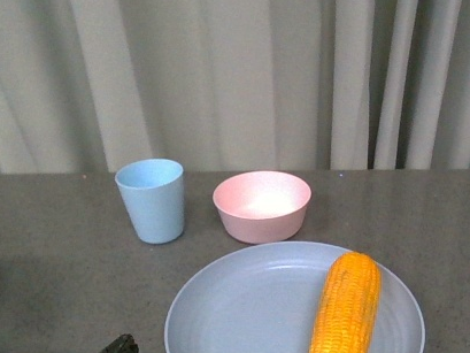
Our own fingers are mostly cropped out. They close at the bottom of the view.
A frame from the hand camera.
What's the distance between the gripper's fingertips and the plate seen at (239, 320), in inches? 13.4in in a straight line.
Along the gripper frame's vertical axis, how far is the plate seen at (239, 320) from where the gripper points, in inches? It's 8.3in down in the gripper's frame.
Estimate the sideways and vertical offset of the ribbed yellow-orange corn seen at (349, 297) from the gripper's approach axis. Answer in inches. You'd move 1.7in right and 6.6in down.
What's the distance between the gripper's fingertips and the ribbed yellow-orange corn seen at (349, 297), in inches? 11.6in in a straight line.
